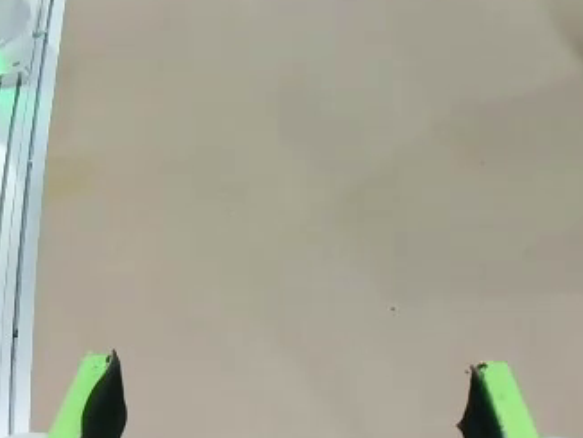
Operator: Estimate depth: pixel column 282, row 304. Use m.
Robot: Looks like 0.478 metres.
Operator: Compute the depth of pixel column 27, row 142 in camera coordinates. Use m.
Robot: Its depth is about 0.735 metres.
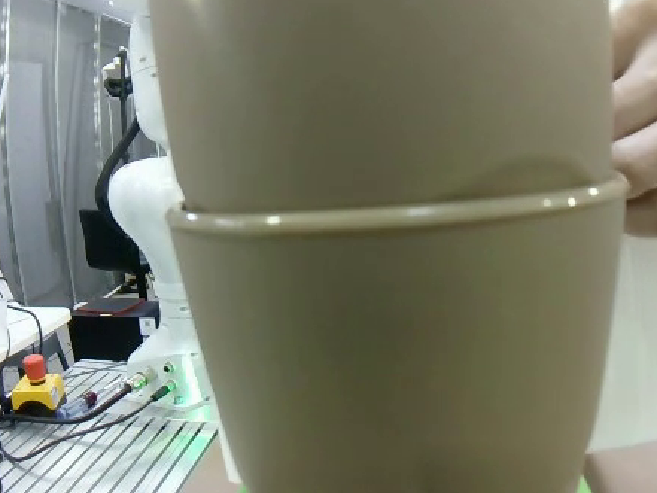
Operator: Estimate depth: pixel column 441, row 288. Use m.
Robot: Looks like 0.061 metres.
Operator: Compute the depth of pixel column 578, row 210 in camera coordinates. Use m.
Robot: Its depth is about 0.060 metres.
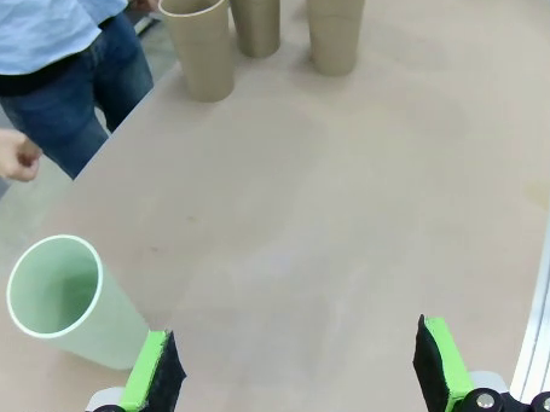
Operator: Estimate depth: the mint cup located at column 64, row 300. Use m.
Robot: Looks like 0.369 metres.
Operator: Compute the depth of pixel column 114, row 342 in camera coordinates. Use m.
Robot: Its depth is about 0.354 metres.
